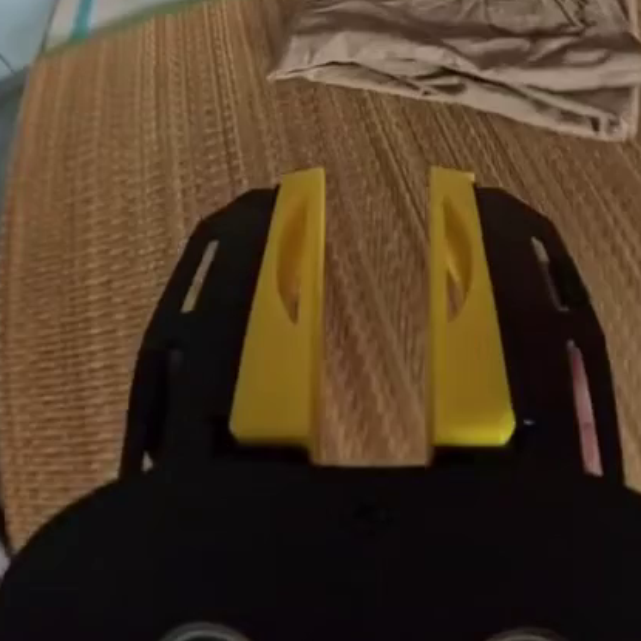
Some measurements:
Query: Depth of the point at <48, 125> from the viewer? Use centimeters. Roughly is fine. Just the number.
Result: 43
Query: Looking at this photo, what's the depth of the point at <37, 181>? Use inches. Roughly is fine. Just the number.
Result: 16
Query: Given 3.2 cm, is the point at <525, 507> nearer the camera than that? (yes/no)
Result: No.
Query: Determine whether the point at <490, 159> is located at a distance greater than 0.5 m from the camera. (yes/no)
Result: No.
